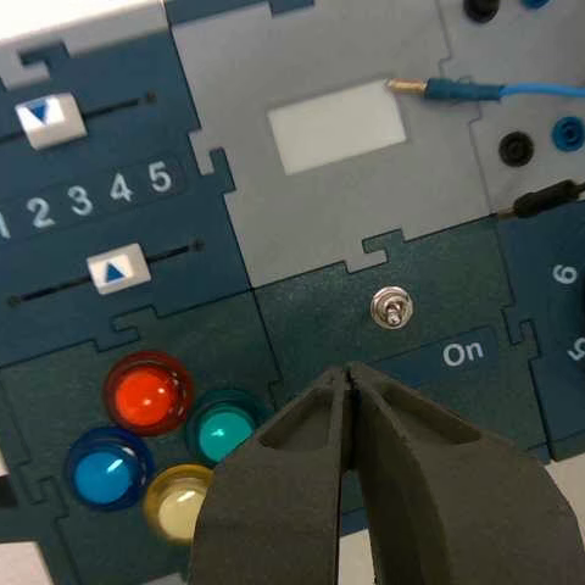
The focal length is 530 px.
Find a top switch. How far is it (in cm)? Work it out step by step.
Position in the image: (49, 115)
Edges: (23, 129), (78, 111)
Apparent size = √((78 - 23)² + (129 - 111)²) = 58 px
Real size ≈ 1.9 cm
Distance from the camera = focal length · real size / apparent size = 530 · 1.9 / 58 = 17.4 cm
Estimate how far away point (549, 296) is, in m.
0.216
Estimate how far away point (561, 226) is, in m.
0.214
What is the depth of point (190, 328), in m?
0.201
